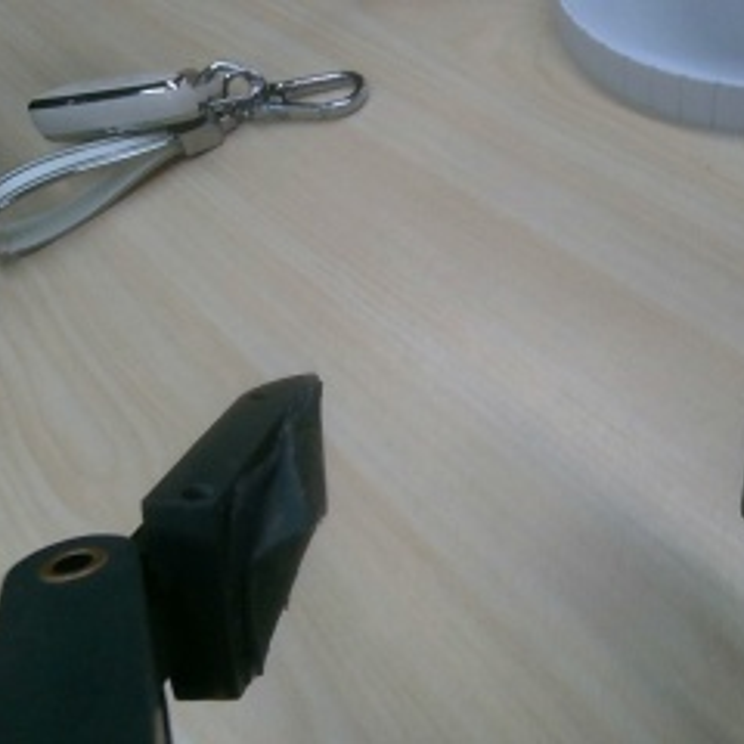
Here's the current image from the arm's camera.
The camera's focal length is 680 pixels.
<question>open gripper how much for the white key fob?</question>
<answer>Approx. 0.7 in</answer>
<question>What is the real-world size of the white key fob at its longest?</question>
<answer>Approx. 2.6 in</answer>
<question>depth of the white key fob</question>
<answer>Approx. 9.0 in</answer>
